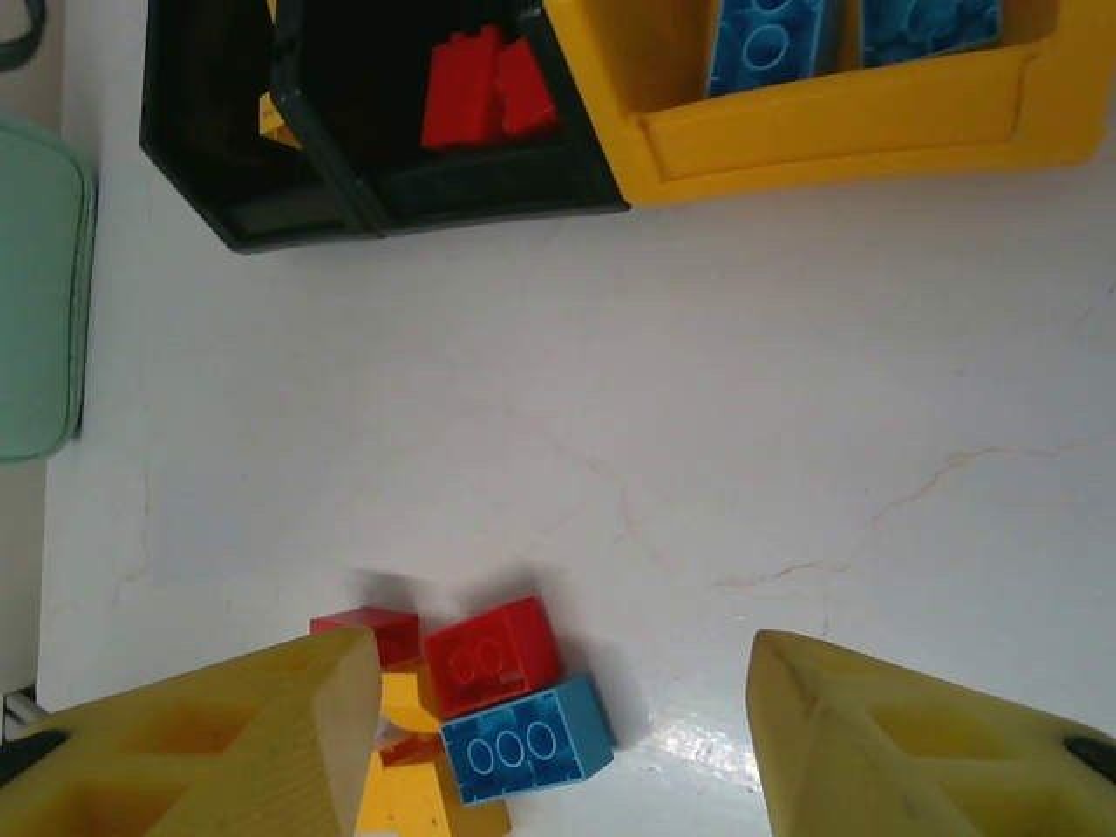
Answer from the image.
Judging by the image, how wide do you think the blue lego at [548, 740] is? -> 0.031 metres
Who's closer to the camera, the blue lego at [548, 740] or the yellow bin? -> the yellow bin
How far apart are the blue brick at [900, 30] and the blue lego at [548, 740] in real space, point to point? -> 0.248 metres
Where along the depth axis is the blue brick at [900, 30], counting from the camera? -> 0.188 metres
